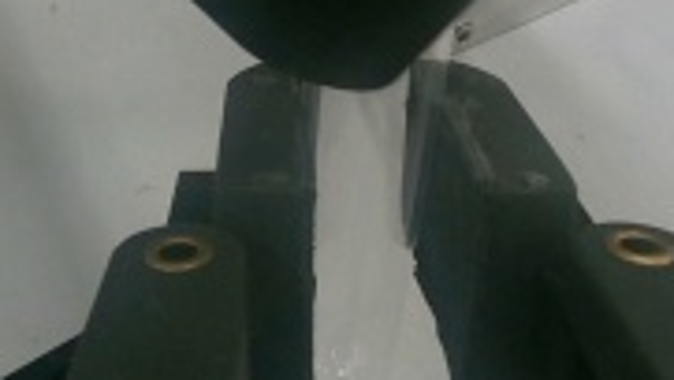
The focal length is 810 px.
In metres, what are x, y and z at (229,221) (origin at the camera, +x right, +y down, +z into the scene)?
(-0.011, 0.003, 0.079)

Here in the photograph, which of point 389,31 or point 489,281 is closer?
point 389,31

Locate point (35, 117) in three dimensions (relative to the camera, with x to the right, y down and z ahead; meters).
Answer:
(-0.079, -0.019, 0.208)

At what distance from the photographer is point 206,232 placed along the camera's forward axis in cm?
7.6

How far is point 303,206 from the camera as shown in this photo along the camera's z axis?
79 mm

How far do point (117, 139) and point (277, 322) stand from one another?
138mm

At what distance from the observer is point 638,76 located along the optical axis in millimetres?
228

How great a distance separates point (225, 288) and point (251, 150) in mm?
20

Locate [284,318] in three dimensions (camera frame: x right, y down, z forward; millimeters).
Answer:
(-5, 13, 81)

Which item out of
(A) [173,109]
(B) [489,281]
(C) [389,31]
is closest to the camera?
(C) [389,31]

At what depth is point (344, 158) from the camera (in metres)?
0.09

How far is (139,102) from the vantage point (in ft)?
0.70

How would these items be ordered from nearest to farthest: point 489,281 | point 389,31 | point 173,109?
point 389,31
point 489,281
point 173,109

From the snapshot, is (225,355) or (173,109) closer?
(225,355)

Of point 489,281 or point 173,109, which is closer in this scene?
point 489,281

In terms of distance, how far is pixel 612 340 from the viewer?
0.218 ft

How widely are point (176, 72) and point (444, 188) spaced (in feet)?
0.48

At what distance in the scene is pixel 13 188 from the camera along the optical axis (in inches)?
7.71

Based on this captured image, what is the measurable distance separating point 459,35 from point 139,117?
0.09m

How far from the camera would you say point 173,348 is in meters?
0.06

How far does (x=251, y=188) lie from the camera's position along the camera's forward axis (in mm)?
79

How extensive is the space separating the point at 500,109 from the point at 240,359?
4.7 centimetres

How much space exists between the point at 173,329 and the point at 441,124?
40 mm
